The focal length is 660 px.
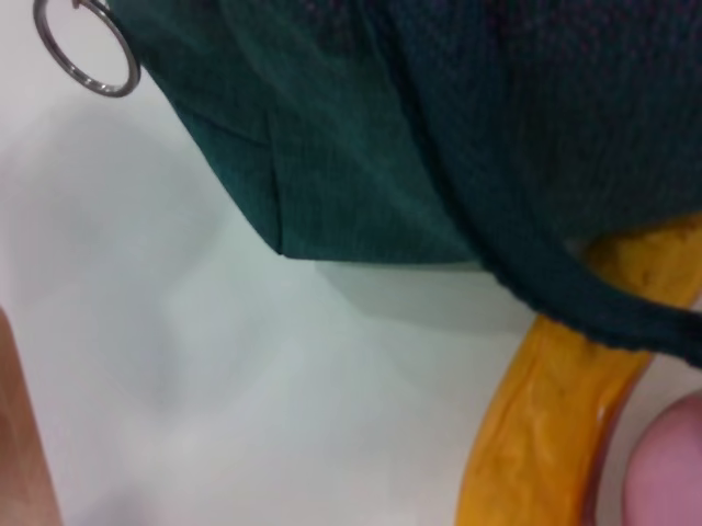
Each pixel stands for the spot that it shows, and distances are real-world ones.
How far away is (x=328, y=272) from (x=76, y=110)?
0.581 feet

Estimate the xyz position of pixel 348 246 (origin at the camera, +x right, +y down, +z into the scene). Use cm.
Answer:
(-0.4, -0.7, 23.7)

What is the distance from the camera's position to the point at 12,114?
36.6cm

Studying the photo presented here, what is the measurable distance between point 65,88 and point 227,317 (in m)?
0.174

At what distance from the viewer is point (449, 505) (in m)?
0.234

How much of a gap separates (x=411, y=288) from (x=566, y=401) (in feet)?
0.271

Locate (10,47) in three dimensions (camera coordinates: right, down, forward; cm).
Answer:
(-20.0, -12.5, 38.6)

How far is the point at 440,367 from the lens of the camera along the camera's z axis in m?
0.252

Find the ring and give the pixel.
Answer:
(85, 49)

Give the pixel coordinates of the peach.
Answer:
(672, 466)

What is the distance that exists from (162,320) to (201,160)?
0.261ft

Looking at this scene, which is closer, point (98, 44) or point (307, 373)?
point (307, 373)

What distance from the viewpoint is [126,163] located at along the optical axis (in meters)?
0.331

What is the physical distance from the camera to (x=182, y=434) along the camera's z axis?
271mm

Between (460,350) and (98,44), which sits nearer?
(460,350)

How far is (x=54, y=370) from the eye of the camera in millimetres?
299

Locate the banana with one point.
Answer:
[548,416]

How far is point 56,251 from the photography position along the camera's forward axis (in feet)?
1.062

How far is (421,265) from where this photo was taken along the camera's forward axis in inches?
10.57
